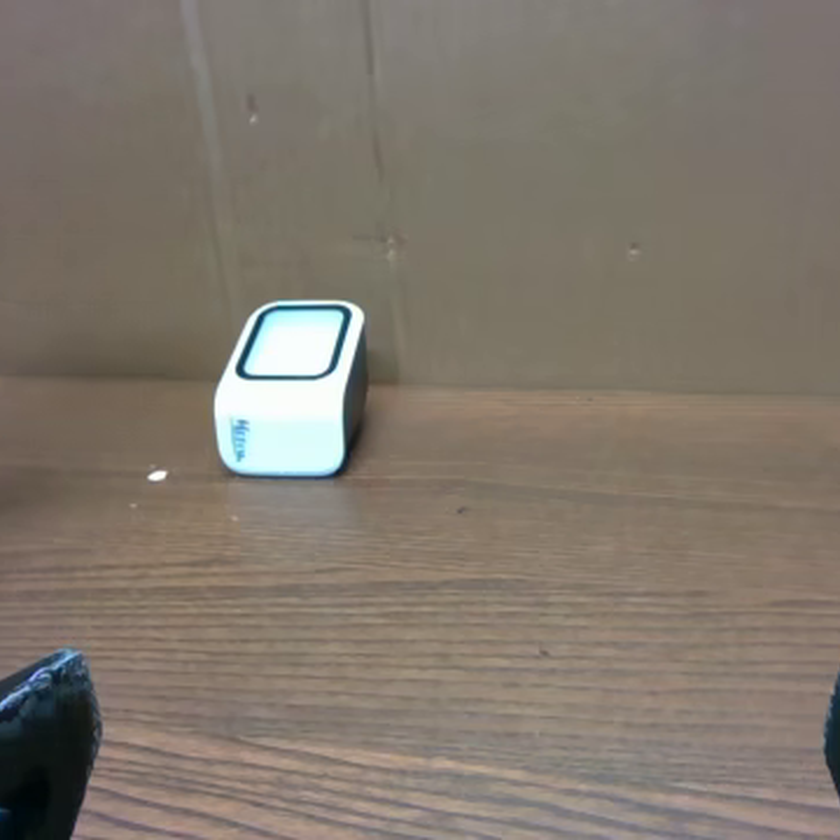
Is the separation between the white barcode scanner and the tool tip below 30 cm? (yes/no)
no

